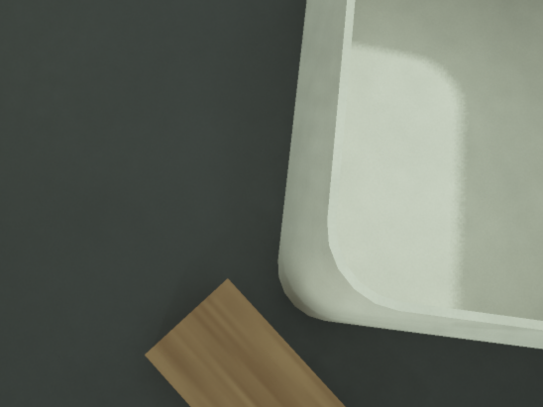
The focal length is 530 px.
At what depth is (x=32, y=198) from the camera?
20.0cm

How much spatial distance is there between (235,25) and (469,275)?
14.4 cm

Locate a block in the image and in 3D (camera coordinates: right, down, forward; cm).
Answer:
[254, 383], at (-0.5, 5.7, 16.6)

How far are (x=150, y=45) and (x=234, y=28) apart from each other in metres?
0.04

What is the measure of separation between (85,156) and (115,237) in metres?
0.03

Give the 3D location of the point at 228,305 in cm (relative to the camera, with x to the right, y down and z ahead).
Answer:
(-1.4, 3.3, 17.1)

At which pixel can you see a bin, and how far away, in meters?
(437,158), 0.229 meters

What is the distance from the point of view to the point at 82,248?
19.8 centimetres

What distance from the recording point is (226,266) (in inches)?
8.09

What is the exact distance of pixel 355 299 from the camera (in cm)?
14.5

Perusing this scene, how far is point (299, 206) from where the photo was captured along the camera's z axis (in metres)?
0.18

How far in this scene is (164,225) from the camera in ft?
0.68

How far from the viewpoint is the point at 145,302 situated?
0.20m

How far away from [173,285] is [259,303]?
33 mm

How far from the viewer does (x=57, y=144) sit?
0.21 meters

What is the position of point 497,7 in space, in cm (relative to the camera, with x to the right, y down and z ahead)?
(10.6, -9.2, 25.4)
